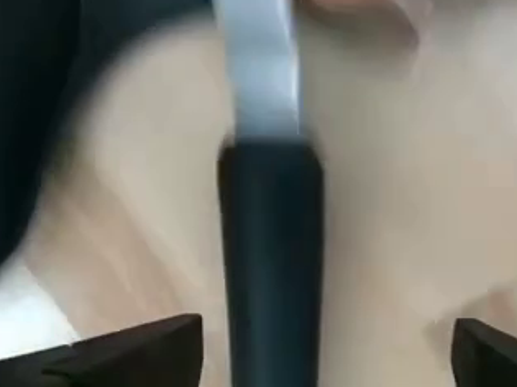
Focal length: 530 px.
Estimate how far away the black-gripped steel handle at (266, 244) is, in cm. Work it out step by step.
Actual span ≈ 2.3 cm
Edges: (224, 247), (322, 241)
Span in pixels = √((322 − 224)² + (247 − 241)²) = 98 px
Distance = focal length × actual span / span in pixels = 530 × 2.3 / 98 = 12.4 cm
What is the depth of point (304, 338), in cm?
12.9
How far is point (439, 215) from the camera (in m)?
0.132
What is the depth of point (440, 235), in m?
0.133
